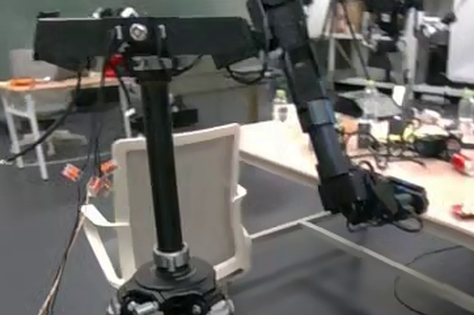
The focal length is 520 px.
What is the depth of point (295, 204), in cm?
352.7
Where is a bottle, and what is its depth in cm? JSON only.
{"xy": [466, 115], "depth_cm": 214.9}
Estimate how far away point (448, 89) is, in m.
6.50
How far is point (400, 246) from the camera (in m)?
2.99
